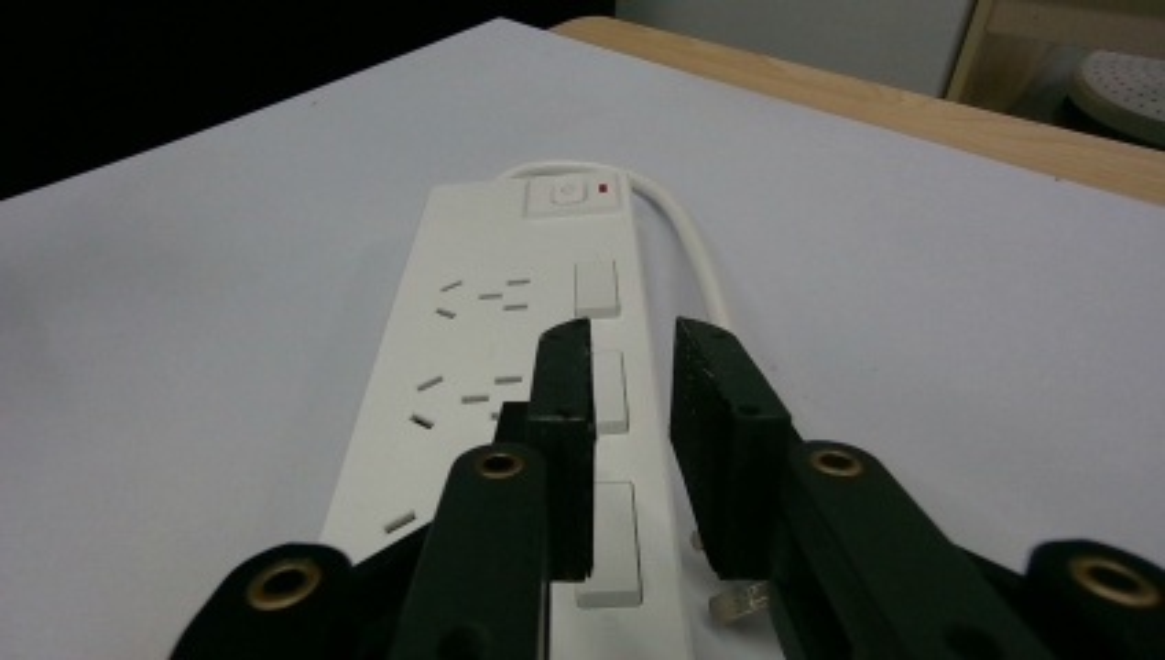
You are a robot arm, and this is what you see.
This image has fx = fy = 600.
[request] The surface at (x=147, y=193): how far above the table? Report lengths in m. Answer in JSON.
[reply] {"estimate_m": 0.00}
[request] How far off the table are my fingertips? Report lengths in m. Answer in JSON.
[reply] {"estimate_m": 0.07}
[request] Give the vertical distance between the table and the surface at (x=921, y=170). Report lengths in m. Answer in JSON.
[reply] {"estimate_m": 0.00}
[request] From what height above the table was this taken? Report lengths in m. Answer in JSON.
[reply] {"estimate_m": 0.15}
